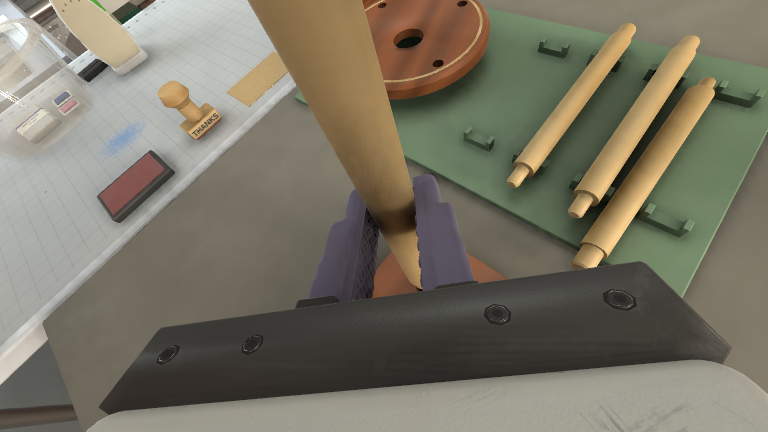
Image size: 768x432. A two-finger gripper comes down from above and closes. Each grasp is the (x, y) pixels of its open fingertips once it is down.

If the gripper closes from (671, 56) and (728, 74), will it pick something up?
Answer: No

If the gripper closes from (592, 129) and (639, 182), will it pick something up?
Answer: No

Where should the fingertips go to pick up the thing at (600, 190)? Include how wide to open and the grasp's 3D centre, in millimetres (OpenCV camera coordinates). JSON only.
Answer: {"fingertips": [[606, 122], [656, 138]], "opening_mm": 43, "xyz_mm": [239, -83, 296]}

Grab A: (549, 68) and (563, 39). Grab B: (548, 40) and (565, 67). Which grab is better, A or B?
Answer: A

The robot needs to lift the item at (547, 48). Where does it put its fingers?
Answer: [[528, 54], [578, 50]]

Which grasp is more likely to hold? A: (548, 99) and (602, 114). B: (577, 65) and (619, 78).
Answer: A

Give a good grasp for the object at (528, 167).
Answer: [[551, 104], [592, 117]]

